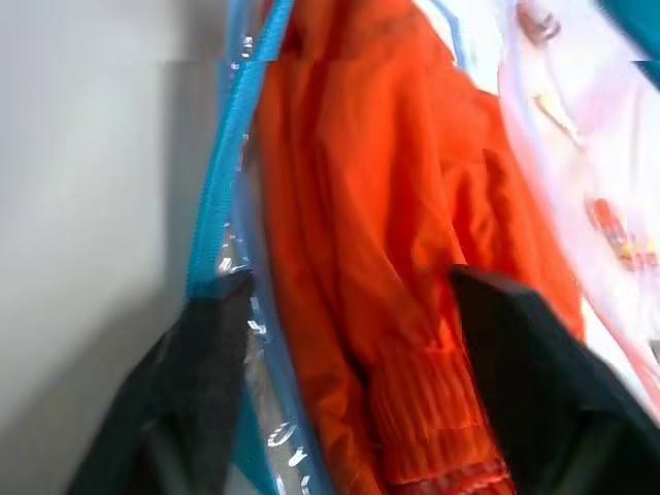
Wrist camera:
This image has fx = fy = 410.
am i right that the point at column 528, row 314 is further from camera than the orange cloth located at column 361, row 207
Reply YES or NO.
NO
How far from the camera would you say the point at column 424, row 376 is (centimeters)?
9.4 centimeters
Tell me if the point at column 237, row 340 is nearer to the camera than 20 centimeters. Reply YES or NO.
YES
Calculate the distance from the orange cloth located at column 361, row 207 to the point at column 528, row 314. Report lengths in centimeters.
4.7 centimeters
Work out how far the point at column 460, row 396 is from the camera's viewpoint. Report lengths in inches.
3.6 inches
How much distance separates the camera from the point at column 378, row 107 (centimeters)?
11.0 centimeters
